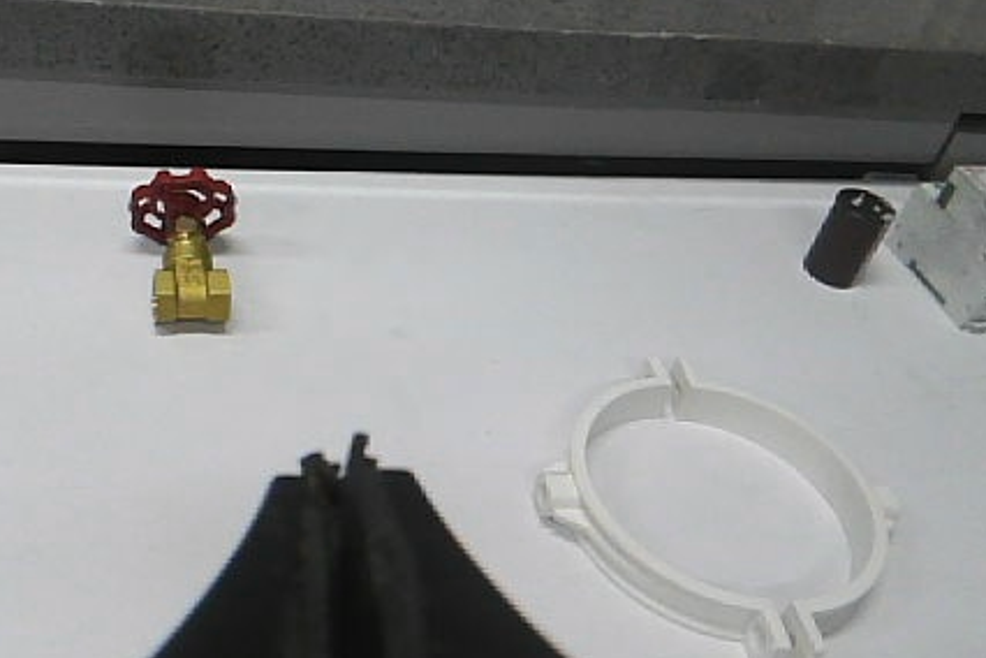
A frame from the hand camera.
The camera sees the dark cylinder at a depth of 58.8 cm.
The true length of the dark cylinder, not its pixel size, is 5.1 cm.
